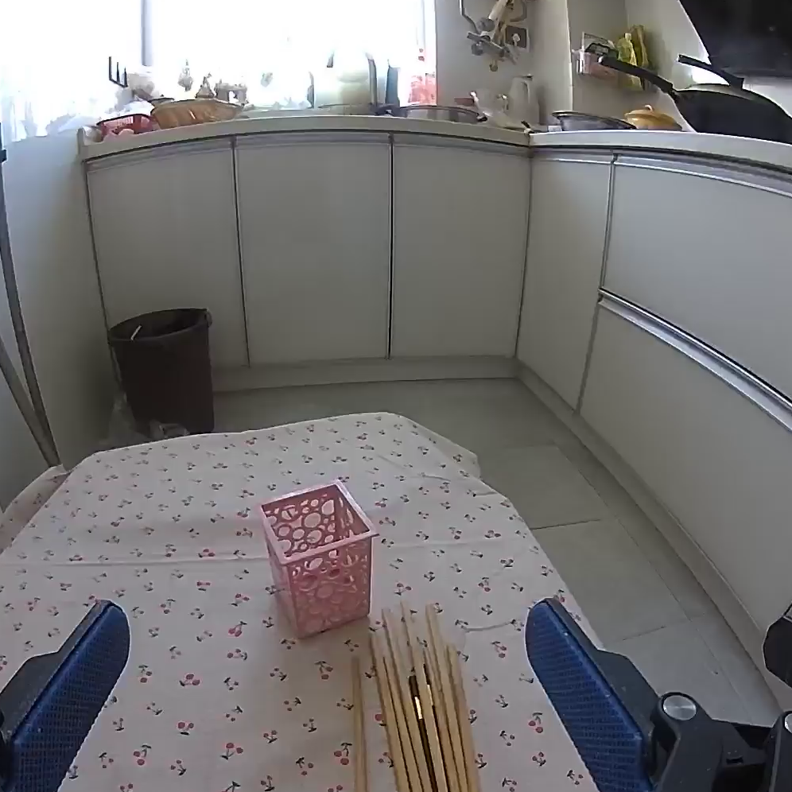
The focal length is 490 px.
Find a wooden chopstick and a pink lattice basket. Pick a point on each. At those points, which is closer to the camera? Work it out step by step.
Wooden chopstick: at (359, 706), depth ≈ 34.1 cm
Pink lattice basket: at (336, 584), depth ≈ 37.8 cm
Comparison: 34.1 < 37.8
Closer: wooden chopstick
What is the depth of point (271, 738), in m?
0.319
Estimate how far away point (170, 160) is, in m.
1.005
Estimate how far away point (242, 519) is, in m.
0.523
